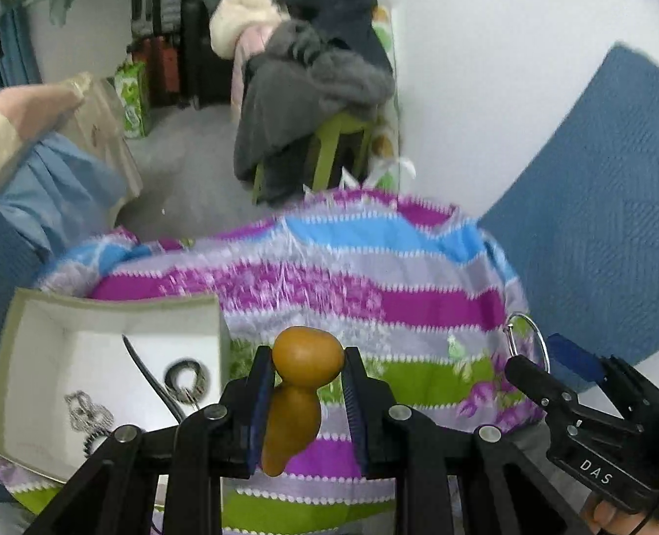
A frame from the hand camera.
how far pixel (300,472) from pixel (76,269)
Measure in centimetres. A rough figure will do.

Around 36 cm.

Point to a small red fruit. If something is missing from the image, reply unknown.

unknown

Which of these two is further from the camera: pixel (452,242), pixel (483,404)?

Pixel (452,242).

